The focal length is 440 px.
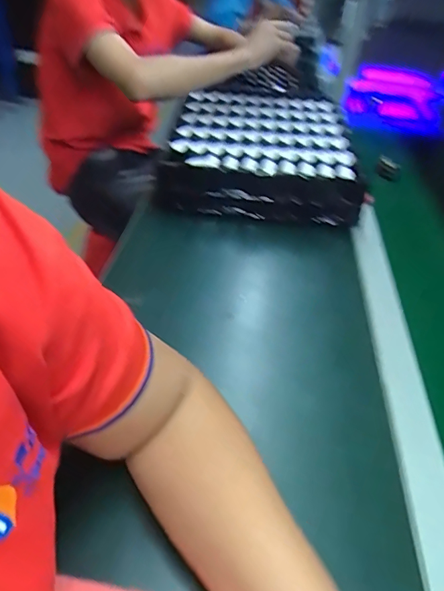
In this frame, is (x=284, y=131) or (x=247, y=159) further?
(x=284, y=131)

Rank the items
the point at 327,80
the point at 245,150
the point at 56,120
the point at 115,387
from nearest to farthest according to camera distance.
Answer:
1. the point at 115,387
2. the point at 245,150
3. the point at 56,120
4. the point at 327,80

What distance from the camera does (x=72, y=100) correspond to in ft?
3.34

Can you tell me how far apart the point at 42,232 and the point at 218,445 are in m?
0.20

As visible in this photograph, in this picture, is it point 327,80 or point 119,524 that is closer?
point 119,524

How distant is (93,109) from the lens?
3.329 ft

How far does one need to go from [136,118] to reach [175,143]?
10.77 inches

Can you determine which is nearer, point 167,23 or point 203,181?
point 203,181

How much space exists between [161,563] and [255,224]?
19.88 inches

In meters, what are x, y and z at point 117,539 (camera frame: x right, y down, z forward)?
(-0.079, 0.185, 0.333)

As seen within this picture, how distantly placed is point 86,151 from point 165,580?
0.99 meters

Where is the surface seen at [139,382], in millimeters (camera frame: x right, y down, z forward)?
(-57, 60, 304)

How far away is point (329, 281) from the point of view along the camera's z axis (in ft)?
2.10

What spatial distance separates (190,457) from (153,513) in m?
0.06

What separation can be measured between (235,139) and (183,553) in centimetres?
68.7

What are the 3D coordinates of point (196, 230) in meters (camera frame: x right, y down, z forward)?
(-0.041, -0.106, 0.715)

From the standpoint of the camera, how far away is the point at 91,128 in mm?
1040

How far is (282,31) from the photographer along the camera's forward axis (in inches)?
32.95

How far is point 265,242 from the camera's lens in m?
0.69

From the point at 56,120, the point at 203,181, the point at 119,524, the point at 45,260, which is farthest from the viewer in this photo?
the point at 56,120

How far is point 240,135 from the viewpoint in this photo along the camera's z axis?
2.671 ft

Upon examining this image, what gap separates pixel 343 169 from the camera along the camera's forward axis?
72.2 cm

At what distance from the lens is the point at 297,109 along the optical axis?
3.222 ft
